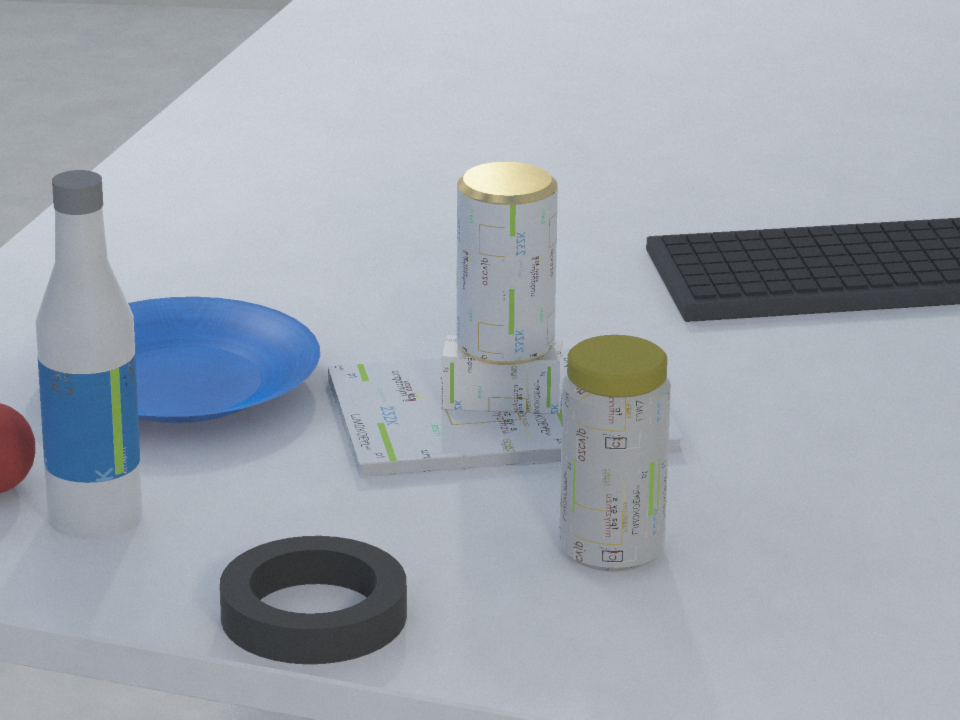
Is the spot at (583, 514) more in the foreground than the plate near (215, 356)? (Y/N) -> Y
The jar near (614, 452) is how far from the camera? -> Approximately 6.0 feet.
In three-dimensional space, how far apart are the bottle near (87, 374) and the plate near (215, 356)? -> About 0.9 feet apart.
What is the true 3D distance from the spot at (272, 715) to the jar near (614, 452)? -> The distance is about 4.1 feet.
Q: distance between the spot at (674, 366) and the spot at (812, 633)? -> Somewhere around 1.2 feet.
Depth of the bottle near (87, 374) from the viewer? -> 6.1 feet from the camera.
